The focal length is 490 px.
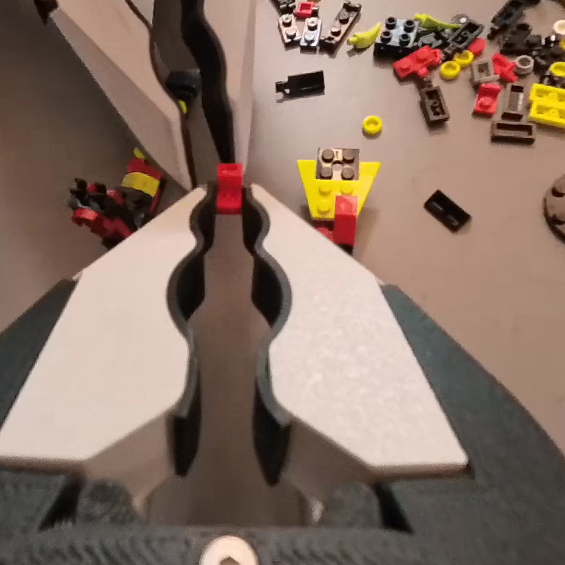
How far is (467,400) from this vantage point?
0.077 meters

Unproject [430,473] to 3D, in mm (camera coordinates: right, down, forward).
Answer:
(19, 24, 69)

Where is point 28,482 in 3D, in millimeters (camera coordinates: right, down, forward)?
(-32, 25, 62)

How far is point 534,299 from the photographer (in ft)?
0.604

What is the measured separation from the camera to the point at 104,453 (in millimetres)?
65

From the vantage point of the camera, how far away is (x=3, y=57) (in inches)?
9.36

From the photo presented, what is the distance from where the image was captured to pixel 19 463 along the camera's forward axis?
63 millimetres

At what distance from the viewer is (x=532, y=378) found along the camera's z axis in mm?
177

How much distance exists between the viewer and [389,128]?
20.9 centimetres

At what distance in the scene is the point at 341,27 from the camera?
0.222 m

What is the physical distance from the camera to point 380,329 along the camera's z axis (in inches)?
3.44
